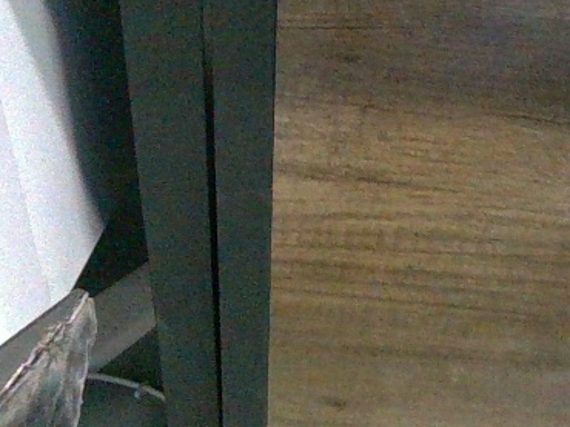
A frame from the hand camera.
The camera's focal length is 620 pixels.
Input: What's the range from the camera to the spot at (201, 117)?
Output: 11.0 inches
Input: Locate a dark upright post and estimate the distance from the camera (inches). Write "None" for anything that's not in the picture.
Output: (164, 119), 11.0 inches
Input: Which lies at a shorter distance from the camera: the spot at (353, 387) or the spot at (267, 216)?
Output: the spot at (267, 216)
